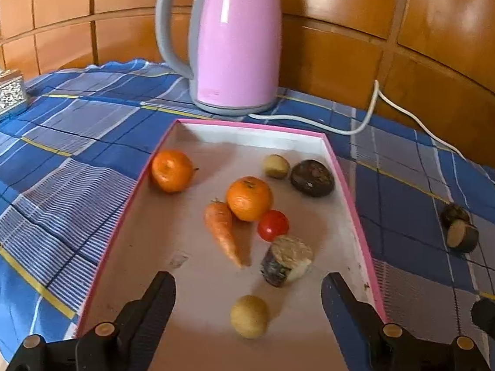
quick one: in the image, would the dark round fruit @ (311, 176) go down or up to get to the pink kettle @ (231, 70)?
up
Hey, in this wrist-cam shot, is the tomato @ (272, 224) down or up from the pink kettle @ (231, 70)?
down
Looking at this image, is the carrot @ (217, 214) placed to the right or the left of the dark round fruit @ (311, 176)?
left
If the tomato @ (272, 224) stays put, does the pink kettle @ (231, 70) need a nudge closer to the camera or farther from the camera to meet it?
closer
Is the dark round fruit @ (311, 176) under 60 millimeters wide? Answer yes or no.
yes
